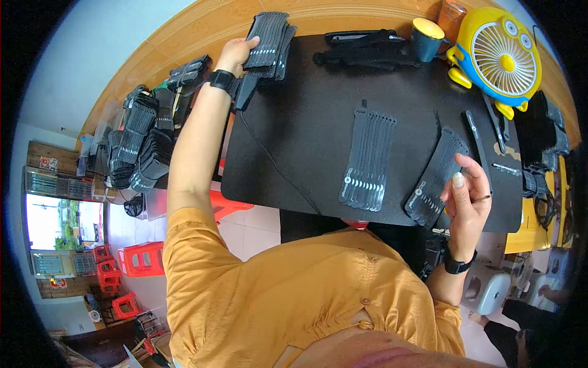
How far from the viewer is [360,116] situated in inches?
13.80

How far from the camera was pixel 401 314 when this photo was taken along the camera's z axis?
0.185m

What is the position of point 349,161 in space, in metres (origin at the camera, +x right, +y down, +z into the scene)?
(0.100, -0.055, 0.358)

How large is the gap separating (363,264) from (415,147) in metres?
0.245

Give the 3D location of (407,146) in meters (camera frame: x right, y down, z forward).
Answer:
(0.216, -0.084, 0.320)

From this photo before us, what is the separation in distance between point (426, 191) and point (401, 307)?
21.0 cm

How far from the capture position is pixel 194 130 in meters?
0.258

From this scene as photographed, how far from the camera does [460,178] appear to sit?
168mm

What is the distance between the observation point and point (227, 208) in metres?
1.108

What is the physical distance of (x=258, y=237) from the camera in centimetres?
118.1

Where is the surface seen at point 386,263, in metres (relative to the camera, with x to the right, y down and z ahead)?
(0.149, 0.125, 0.274)

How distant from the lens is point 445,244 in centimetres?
24.2

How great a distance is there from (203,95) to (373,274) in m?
0.401

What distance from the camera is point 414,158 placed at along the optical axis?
314 mm

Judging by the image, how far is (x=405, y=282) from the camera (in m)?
0.238
